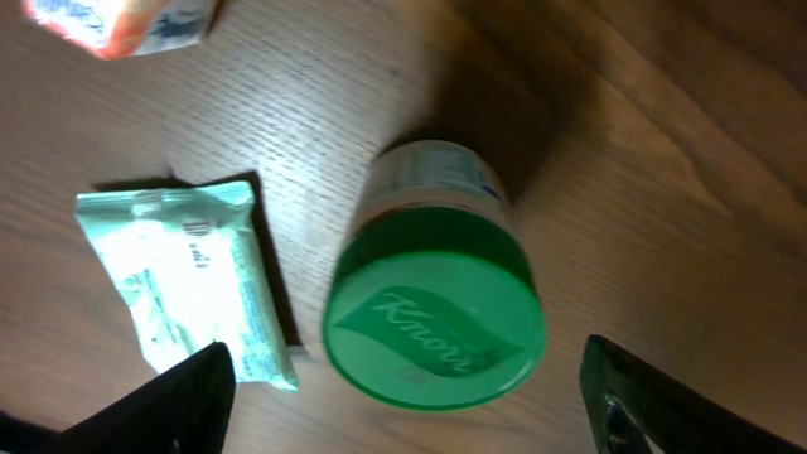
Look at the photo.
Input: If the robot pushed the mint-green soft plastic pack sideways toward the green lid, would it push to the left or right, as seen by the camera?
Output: Right
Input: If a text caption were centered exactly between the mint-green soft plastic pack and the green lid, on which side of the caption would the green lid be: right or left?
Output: Right
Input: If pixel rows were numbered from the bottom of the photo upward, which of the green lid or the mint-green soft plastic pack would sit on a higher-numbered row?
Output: The mint-green soft plastic pack
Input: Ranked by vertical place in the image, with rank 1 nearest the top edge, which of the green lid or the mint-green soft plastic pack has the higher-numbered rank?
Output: The green lid
